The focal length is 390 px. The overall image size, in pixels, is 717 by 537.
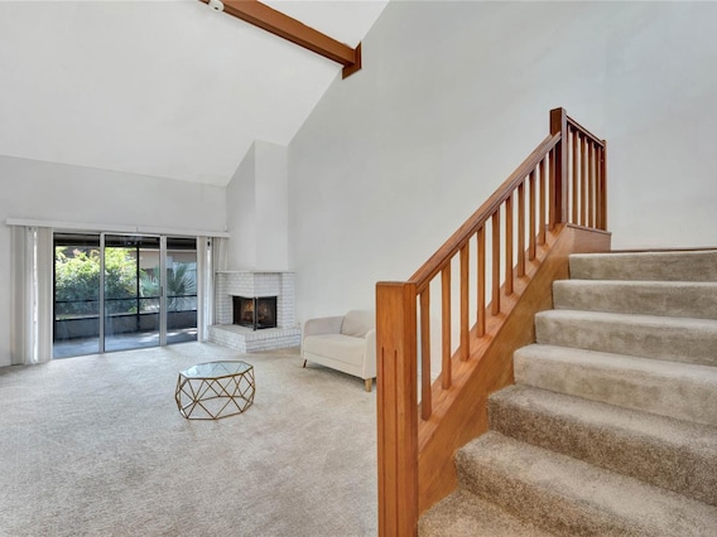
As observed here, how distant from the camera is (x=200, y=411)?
11.5 ft

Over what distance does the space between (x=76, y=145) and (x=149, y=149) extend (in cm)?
93

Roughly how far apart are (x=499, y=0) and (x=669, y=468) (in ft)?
13.8

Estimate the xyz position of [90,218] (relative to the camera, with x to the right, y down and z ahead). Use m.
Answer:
(-4.07, -0.76, 5.89)

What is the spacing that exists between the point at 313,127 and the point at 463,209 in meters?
3.26

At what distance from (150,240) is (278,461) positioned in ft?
16.9

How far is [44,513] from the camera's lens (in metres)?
2.08

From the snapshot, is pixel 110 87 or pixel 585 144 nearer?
pixel 585 144

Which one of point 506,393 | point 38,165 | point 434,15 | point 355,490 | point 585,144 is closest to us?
point 506,393

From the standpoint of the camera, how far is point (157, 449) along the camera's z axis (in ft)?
9.19

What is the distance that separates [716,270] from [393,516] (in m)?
2.07

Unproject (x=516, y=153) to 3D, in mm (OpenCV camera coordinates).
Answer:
(1512, -1103, 3715)

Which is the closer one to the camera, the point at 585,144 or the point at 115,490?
the point at 115,490

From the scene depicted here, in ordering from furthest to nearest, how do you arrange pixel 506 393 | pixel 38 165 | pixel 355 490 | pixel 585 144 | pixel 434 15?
pixel 38 165 > pixel 434 15 > pixel 585 144 > pixel 355 490 > pixel 506 393

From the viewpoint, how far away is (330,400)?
12.5 ft

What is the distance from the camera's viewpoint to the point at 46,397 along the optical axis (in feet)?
13.0

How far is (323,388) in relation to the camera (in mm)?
4156

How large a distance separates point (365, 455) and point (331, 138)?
15.1 feet

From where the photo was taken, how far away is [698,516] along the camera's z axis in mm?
1210

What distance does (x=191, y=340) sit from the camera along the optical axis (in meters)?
6.84

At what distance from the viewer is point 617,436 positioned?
1440mm

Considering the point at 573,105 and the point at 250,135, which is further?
the point at 250,135

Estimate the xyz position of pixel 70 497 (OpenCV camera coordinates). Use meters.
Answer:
(-1.65, 1.31, 2.23)
